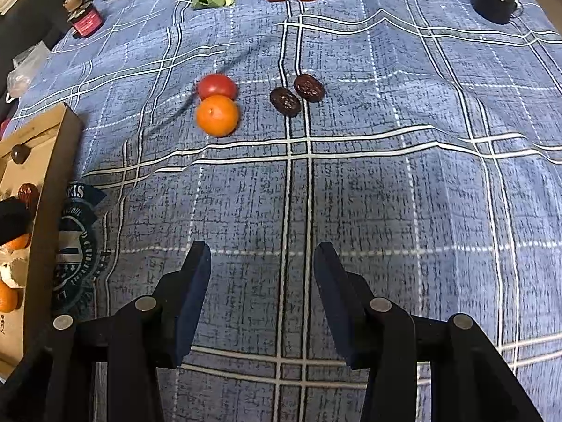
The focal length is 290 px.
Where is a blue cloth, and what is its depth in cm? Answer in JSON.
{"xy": [458, 166], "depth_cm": 16.9}
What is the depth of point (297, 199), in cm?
19.6
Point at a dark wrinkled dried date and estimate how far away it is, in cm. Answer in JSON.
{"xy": [284, 100], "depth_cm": 22.2}
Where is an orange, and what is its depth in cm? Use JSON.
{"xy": [216, 111], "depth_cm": 22.0}
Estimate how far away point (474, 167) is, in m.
0.166
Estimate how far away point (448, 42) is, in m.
0.228
